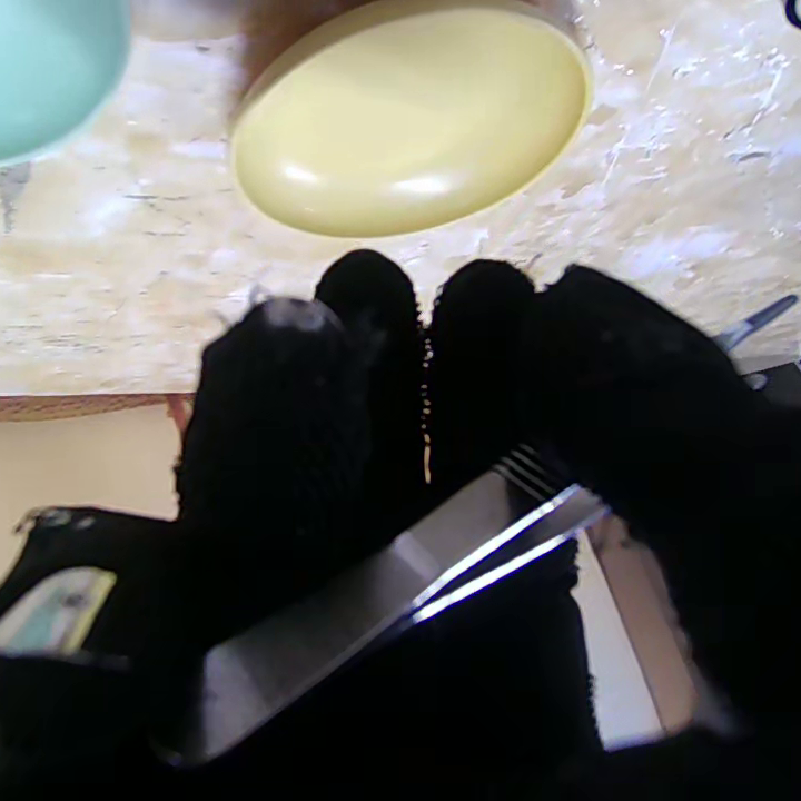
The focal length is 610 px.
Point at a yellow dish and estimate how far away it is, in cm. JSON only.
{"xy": [416, 109], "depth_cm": 17.3}
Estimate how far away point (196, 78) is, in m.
0.16
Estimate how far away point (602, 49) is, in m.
0.17
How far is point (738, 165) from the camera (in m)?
0.25
